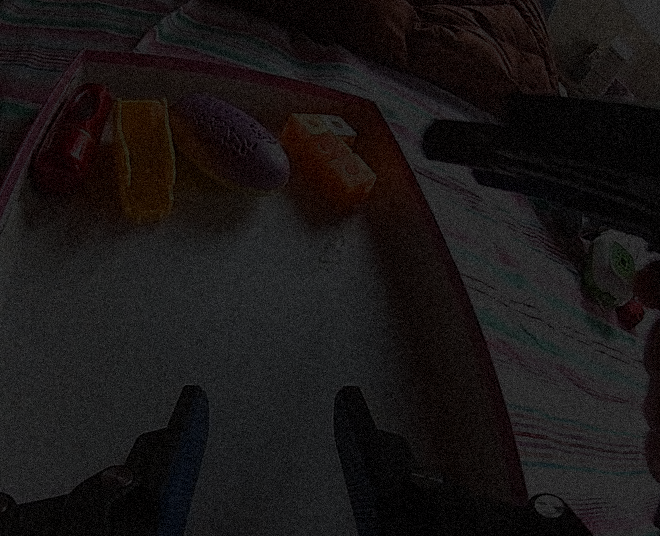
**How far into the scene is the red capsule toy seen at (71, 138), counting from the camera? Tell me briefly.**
Roughly 14.9 cm from the viewpoint.

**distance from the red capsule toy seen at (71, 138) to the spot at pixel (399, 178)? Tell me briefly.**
Roughly 16.6 cm in a straight line.

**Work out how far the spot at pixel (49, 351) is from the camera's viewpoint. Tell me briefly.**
Looks like 11.9 cm.

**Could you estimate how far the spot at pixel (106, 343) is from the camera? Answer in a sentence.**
It's roughly 13.1 cm from the lens.

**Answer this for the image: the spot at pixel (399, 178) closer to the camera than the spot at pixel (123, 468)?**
No

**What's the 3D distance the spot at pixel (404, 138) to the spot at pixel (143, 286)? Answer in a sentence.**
That's roughly 23.5 cm.

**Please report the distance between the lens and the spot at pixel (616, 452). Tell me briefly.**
Somewhere near 21.7 cm.

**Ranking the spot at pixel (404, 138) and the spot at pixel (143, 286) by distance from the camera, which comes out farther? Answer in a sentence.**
The spot at pixel (404, 138) lies farther out.

